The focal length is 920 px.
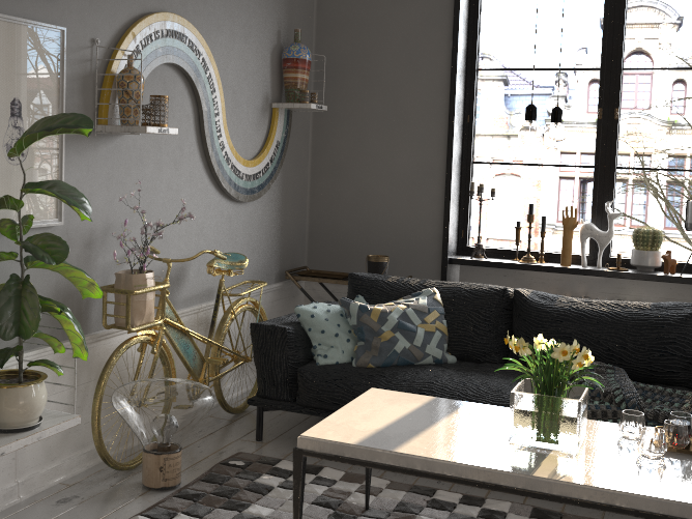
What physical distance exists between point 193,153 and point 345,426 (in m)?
2.07

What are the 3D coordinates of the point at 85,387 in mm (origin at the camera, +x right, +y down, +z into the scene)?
(-1146, 565, 3992)

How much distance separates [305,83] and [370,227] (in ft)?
3.47

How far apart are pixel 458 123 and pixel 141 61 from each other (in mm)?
2539

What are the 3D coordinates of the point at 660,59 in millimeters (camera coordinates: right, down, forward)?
(11524, -7362, 34178)

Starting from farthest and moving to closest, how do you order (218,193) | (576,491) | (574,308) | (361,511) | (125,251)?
(218,193) > (574,308) > (125,251) > (361,511) > (576,491)

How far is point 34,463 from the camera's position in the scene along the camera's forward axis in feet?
12.2

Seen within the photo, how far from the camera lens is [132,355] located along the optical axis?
396 centimetres

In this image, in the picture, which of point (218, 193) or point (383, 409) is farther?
point (218, 193)

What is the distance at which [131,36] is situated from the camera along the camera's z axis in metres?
4.02

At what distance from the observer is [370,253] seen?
5.99 meters

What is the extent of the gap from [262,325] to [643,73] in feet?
108

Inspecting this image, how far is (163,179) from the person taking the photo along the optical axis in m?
4.44

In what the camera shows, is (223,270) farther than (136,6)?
Yes

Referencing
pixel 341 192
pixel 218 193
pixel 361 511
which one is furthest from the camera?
pixel 341 192

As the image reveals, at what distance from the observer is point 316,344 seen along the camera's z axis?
4510 mm

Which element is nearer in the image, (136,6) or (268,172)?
(136,6)

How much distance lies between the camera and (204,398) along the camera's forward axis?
376 centimetres

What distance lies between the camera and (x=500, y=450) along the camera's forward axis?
117 inches

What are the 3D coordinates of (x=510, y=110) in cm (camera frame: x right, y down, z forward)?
(643, -587, 3628)

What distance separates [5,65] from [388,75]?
2.98 meters

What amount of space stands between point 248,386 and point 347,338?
1179 millimetres

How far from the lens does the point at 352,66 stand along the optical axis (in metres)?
5.92
